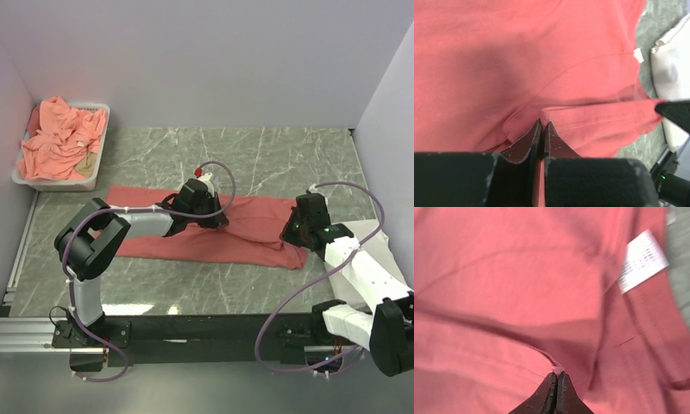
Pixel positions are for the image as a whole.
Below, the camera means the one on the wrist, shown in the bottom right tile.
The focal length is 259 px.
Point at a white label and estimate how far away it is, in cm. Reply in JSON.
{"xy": [643, 260], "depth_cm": 16.2}
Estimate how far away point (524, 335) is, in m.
0.202
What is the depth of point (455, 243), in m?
0.206
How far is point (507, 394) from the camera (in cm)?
22.8
